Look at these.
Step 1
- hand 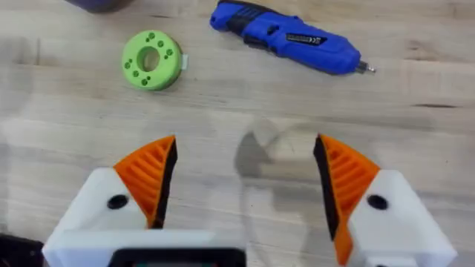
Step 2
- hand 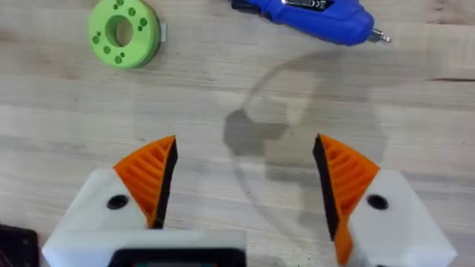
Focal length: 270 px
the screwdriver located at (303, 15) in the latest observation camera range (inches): 11.0
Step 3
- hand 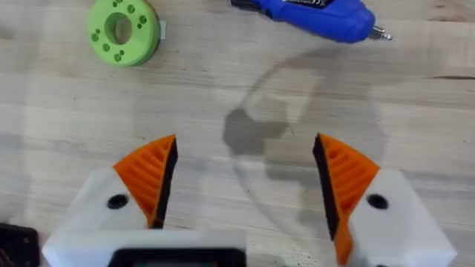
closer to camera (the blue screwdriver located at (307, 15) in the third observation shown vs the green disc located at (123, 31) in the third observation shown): blue screwdriver
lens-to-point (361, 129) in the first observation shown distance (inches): 14.4
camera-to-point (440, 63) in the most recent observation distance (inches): 11.9
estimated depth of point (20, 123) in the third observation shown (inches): 15.9
